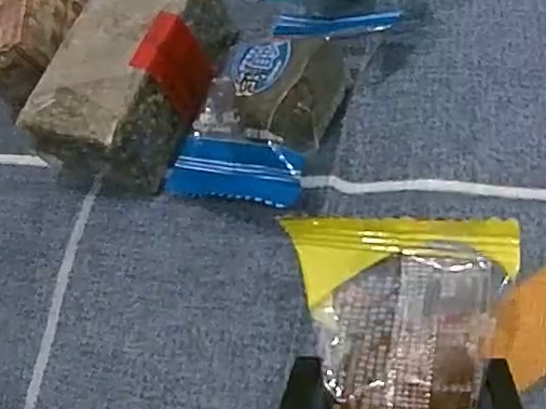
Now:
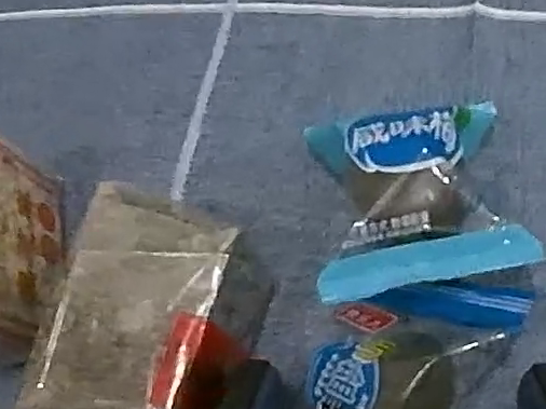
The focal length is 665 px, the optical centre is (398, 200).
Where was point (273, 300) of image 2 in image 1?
[237, 42]
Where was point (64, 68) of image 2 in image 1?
out of view
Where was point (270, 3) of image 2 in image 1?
out of view
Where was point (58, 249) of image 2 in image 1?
hidden
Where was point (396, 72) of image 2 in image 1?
out of view
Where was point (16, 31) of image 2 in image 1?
out of view
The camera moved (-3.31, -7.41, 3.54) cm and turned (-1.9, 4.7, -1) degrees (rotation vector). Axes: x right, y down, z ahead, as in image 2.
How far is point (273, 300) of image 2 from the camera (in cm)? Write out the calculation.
Match in image 1: (237, 42)
Lens distortion: too large to triangulate
Depth ≈ 14.2 cm
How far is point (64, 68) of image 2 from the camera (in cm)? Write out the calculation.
Match in image 1: out of view, so can't triangulate
Depth ≈ 17.8 cm
